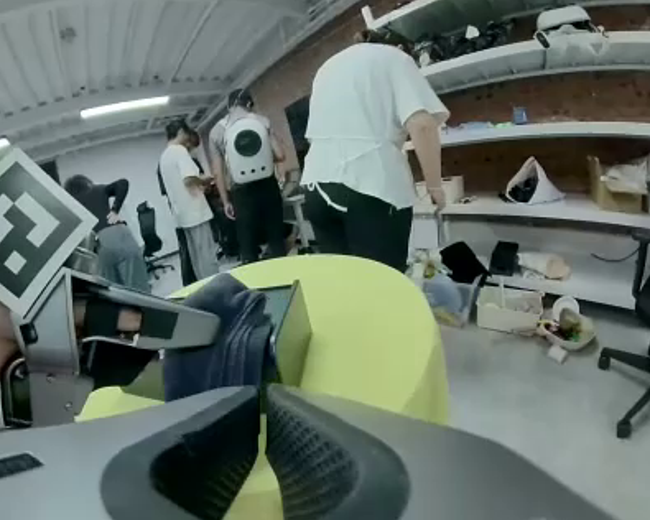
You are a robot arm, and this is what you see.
Judging by depth only, is the surface at column 420, row 171 nearer to the viewer than the surface at column 440, row 282? True or false?
=> false
From the camera's point of view, which is nearer: the surface at column 175, row 101 or the surface at column 69, row 73?
=> the surface at column 69, row 73
Which lies at a shorter distance from the camera: the surface at column 186, row 191 or the surface at column 461, row 292?
=> the surface at column 461, row 292
What depth does the camera see the surface at column 273, row 250 at?
=> 2.07 metres
What's the length of the vector from the surface at column 420, row 171 to the surface at column 461, row 292?
=> 1.33 metres
